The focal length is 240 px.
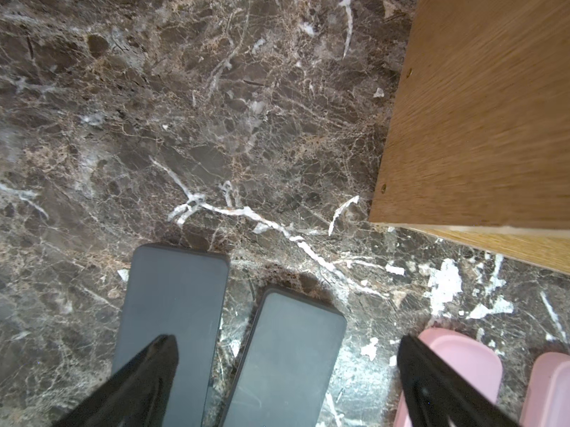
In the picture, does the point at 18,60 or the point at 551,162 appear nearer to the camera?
the point at 551,162

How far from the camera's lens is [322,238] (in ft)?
0.686

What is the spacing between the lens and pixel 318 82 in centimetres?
21.1

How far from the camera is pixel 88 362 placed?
189 mm

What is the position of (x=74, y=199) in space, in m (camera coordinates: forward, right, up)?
(0.190, -0.166, 0.011)

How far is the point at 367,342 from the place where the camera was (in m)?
0.212

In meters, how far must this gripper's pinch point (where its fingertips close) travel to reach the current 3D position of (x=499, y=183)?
0.109

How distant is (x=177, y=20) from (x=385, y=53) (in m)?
0.183

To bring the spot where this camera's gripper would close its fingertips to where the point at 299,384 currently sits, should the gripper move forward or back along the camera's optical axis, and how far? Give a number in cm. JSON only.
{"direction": "forward", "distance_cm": 8.3}

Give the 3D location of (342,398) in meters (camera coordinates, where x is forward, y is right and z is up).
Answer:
(0.209, 0.050, -0.151)

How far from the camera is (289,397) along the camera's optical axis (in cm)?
17.8

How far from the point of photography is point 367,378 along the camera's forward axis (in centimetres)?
21.2

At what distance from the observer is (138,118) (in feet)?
0.642

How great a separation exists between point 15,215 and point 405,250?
12.60 inches

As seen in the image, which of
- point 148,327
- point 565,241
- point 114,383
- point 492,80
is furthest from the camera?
point 565,241

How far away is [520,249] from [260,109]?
0.824ft

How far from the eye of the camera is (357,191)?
0.212 meters

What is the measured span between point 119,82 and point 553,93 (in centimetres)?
26.3

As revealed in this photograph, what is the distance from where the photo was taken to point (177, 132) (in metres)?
0.199

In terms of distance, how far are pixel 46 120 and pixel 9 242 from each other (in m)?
0.093

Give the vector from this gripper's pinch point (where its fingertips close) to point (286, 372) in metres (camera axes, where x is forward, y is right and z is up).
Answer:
(0.082, 0.000, -0.060)

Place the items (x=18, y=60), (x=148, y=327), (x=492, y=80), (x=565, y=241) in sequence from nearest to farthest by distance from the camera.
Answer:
(x=492, y=80), (x=148, y=327), (x=18, y=60), (x=565, y=241)

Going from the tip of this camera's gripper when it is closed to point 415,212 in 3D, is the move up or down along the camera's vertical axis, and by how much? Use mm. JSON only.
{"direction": "up", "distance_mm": 51}

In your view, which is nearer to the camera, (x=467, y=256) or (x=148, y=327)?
(x=148, y=327)

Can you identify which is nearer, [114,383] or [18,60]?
[114,383]

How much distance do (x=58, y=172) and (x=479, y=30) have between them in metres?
0.298

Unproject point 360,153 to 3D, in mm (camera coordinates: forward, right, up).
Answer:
(213, 67, 50)
